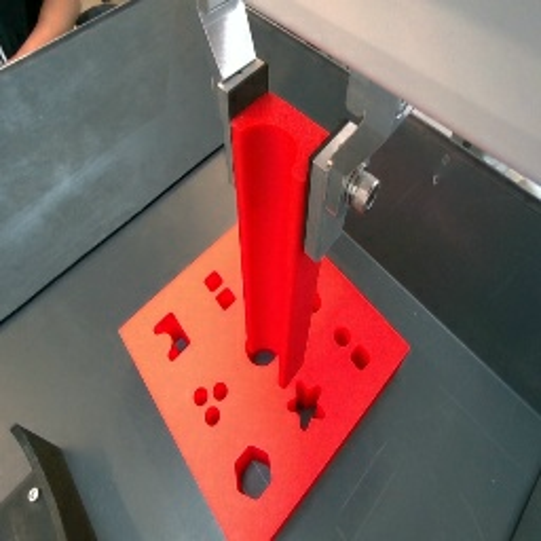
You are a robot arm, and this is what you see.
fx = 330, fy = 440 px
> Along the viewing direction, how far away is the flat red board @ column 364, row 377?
0.339 m
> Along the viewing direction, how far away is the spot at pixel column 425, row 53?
0.066 m
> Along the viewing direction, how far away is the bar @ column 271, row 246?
0.161 m
